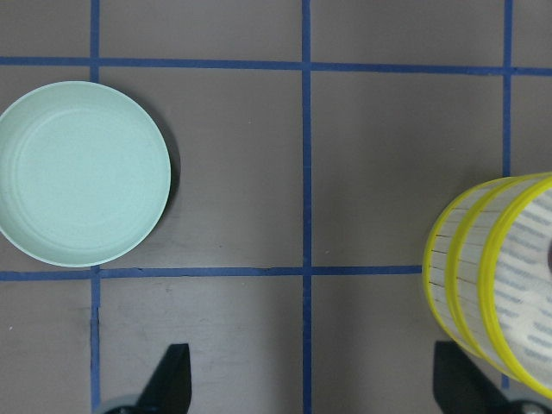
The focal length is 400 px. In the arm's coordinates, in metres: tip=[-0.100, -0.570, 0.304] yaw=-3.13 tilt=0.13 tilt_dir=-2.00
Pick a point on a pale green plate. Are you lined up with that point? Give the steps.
Pale green plate: at (84, 166)
Going straight down, the gripper lands at: (274, 261)
Offset right in the picture ~ -0.214 m
Offset up in the picture ~ 0.110 m
Picture right, in the arm's axes = (cos(yaw), sin(yaw)) = (cos(-3.13), sin(-3.13)) = (-1.000, -0.012)
Picture up, in the arm's axes = (-sin(yaw), cos(yaw)) = (0.012, -1.000)
Move = offset right * picture right + offset up * picture up = -0.214 * (-1.000, -0.012) + 0.110 * (0.012, -1.000) = (0.215, -0.107) m
Goal = tip + move = (-0.100, -0.570) + (0.215, -0.107) = (0.115, -0.677) m
Distance to move = sqrt(0.215**2 + (-0.107)**2) = 0.240 m
Lined up (within 0.02 m)? 0.240 >= 0.02, so no
